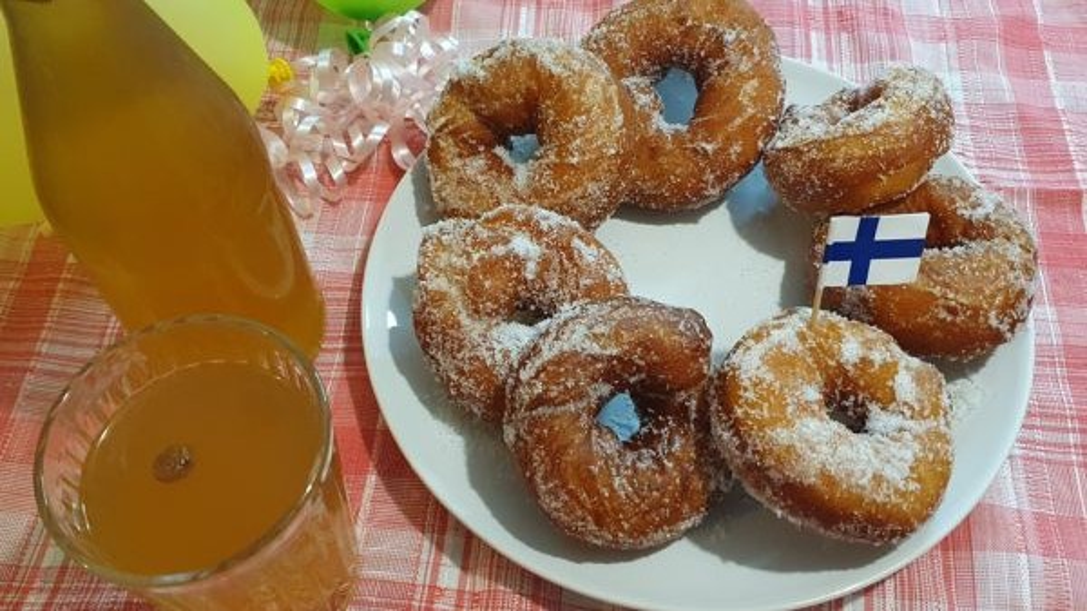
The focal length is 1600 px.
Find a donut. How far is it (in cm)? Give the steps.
Position in the image: (589, 450)
Endpoints: (611, 300), (618, 548)
Size in pixels = √((618 - 611)² + (548 - 300)²) = 248 px
Physical size ≈ 8.3 cm
Depth = focal length · physical size / size in pixels = 1600 · 8.3 / 248 = 53.5 cm
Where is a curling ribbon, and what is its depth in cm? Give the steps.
Position in the image: (354, 107)
Endpoints: (276, 180), (441, 35)
Size in pixels = √((441 - 276)² + (180 - 35)²) = 220 px
Physical size ≈ 9.7 cm
Depth = focal length · physical size / size in pixels = 1600 · 9.7 / 220 = 70.5 cm
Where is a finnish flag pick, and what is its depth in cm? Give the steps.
Position in the image: (874, 249)
Endpoints: (823, 263), (926, 231)
Size in pixels = √((926 - 823)² + (263 - 231)²) = 108 px
Physical size ≈ 3.6 cm
Depth = focal length · physical size / size in pixels = 1600 · 3.6 / 108 = 53.3 cm
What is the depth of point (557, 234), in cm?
58.9
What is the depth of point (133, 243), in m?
0.561
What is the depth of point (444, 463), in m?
0.570
